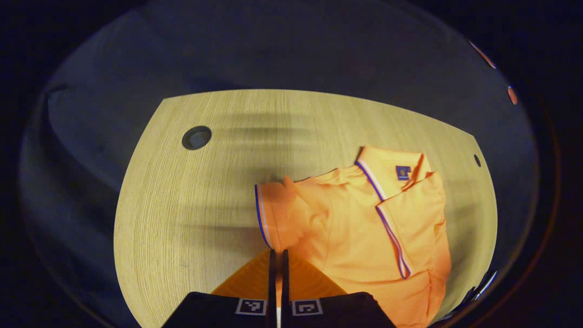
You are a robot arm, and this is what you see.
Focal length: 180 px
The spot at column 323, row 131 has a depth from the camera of 31.1 cm.
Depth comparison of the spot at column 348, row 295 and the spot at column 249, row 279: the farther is the spot at column 249, row 279.
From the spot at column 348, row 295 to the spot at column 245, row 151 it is 26.4 cm.
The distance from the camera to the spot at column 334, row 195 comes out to 23.8 cm.
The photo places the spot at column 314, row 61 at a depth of 27.1 cm.
